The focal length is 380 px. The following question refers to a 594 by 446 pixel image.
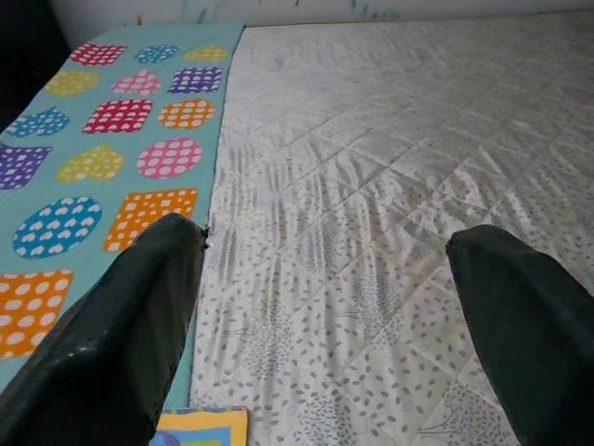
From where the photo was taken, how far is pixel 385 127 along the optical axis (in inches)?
31.29

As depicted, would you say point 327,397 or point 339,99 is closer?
point 327,397

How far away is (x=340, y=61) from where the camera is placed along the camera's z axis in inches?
40.58

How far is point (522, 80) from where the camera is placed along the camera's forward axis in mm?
933

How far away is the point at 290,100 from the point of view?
0.89 meters

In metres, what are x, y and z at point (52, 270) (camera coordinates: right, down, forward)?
(-0.360, 0.074, 0.561)

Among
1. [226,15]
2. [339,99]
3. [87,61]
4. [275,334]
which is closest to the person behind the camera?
[275,334]

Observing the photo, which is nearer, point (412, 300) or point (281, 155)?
point (412, 300)

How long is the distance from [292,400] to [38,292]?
388 millimetres

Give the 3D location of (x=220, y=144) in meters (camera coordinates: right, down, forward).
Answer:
(-0.155, -0.155, 0.774)

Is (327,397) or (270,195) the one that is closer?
(327,397)

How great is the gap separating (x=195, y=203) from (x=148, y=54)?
65.6 centimetres

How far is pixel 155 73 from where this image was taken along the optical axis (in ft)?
3.27

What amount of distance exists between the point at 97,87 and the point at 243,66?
1.218 ft

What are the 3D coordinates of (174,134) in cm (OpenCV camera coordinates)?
(-25.8, -18.3, 80.6)

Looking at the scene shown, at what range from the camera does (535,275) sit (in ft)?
0.24

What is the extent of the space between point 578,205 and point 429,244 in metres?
0.27

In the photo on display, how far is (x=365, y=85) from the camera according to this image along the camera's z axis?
3.050 feet

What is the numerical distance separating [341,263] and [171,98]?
0.62 meters

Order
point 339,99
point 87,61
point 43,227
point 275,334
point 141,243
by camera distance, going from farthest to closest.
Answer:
point 87,61 > point 339,99 > point 43,227 > point 275,334 > point 141,243

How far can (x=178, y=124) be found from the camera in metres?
0.83

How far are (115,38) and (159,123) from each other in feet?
1.73

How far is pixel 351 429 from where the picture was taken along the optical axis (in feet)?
1.29
